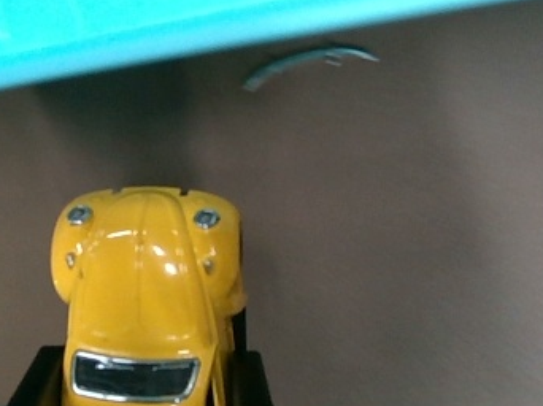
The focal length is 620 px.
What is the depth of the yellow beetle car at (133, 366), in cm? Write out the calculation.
True size ≈ 3.7 cm
Opposite edges: (64, 366), (226, 366)
Apparent size = 226 - 64 = 162 px
Distance = focal length * true size / apparent size = 620 * 3.7 / 162 = 14.2 cm
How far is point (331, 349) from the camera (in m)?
0.230
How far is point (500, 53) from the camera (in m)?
0.188
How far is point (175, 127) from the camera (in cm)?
22.5
